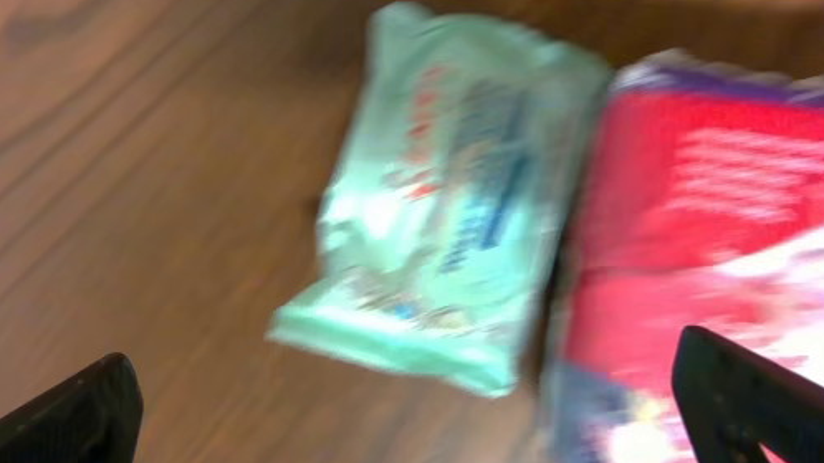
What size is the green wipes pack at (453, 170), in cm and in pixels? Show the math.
Real size ≈ 11.5 cm
Edges: (388, 369), (503, 22)
Size in pixels = √((503 − 388)² + (369 − 22)²) = 366 px
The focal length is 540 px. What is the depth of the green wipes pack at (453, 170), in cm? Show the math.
Depth = focal length × real size ÷ size in pixels = 540 × 11.5 ÷ 366 = 17.0 cm
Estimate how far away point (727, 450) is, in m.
0.076
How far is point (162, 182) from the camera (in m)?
0.227
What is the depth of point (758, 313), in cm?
12.4
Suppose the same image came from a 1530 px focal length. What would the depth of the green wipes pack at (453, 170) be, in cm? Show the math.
Depth = focal length × real size ÷ size in pixels = 1530 × 11.5 ÷ 366 = 48.1 cm
